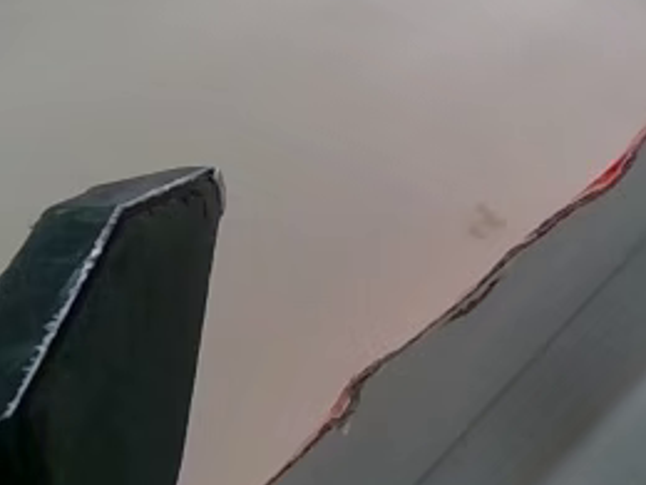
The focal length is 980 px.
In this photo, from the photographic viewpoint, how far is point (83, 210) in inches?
3.17

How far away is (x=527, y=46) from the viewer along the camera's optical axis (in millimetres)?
303

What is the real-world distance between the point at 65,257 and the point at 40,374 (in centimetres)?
1.2

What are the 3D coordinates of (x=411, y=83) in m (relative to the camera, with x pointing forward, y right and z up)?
(0.296, 0.027, 0.048)

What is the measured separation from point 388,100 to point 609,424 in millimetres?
116

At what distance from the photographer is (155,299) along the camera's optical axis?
8.4 centimetres

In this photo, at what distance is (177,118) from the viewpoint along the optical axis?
11.45 inches

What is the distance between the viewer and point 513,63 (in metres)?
0.299

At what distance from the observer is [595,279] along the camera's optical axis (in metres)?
0.240

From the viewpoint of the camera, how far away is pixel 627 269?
0.255 m

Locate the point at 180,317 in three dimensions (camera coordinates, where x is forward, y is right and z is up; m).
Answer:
(0.091, -0.012, -0.007)

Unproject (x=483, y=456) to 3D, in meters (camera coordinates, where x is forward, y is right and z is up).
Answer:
(0.231, 0.038, -0.050)

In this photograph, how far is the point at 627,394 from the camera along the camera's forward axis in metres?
0.236

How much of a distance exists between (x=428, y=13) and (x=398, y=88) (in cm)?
3.4

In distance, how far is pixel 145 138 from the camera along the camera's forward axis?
0.287m
